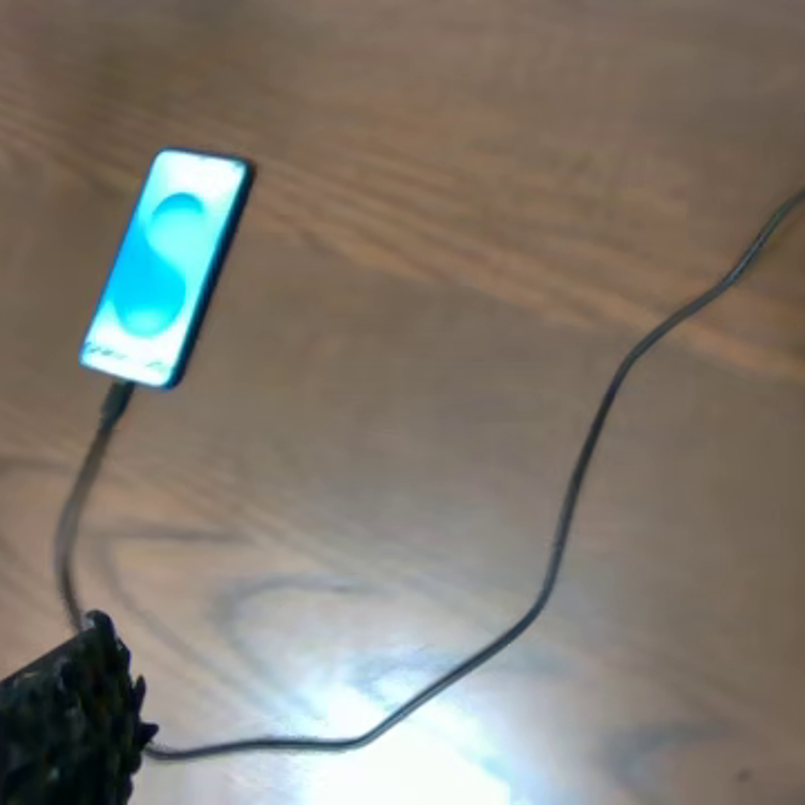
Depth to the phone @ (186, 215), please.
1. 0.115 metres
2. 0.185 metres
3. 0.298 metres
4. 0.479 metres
4
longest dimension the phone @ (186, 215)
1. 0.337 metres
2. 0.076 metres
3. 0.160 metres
3
